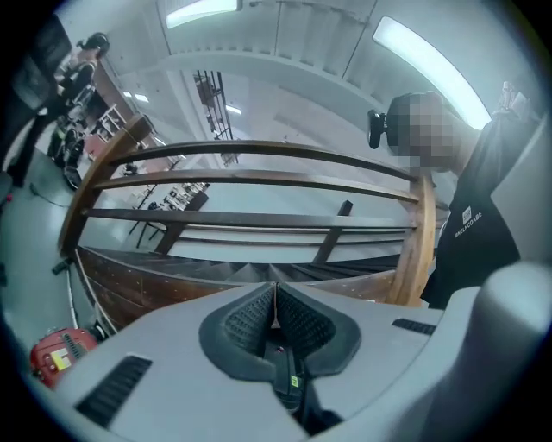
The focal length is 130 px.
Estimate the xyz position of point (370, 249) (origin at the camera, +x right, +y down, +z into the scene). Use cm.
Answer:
(166.3, 54.6, 197.9)

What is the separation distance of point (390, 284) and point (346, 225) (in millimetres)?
519

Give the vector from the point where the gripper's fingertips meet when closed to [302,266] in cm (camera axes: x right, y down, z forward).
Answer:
(33.1, 56.1, 150.7)

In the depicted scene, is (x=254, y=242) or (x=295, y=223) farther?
(x=254, y=242)

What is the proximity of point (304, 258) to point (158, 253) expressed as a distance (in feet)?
7.630

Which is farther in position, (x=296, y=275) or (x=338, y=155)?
(x=296, y=275)

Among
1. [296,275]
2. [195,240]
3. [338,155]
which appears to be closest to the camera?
[338,155]

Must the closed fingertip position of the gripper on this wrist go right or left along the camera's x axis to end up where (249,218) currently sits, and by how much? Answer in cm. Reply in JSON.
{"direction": "left", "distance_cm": 11.2}

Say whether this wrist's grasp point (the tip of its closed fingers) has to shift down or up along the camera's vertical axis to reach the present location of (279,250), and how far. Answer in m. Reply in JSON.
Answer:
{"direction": "down", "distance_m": 0.433}

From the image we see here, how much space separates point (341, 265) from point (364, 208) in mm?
1303

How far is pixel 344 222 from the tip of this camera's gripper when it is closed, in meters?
0.530

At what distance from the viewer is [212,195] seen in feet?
6.964

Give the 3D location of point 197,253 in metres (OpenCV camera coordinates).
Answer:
(-1.204, 0.524, 1.778)

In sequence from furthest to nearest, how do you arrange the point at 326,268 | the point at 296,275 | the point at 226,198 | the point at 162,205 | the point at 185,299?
the point at 162,205 > the point at 226,198 > the point at 326,268 > the point at 296,275 > the point at 185,299

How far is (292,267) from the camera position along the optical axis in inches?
57.37

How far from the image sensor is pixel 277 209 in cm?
218.9

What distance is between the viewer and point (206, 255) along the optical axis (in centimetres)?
178.9

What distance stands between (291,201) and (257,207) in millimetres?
612

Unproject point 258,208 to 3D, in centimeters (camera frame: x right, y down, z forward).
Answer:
(-29.7, -17.6, 215.0)

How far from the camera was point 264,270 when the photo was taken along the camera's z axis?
4.985 feet

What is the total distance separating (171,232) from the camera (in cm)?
174.4

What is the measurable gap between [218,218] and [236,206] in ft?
5.528

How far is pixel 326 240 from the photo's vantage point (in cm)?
193.8

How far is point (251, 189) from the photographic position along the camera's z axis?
7.406 ft

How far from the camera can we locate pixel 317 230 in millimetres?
2160

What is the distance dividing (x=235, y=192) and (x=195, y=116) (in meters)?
2.548
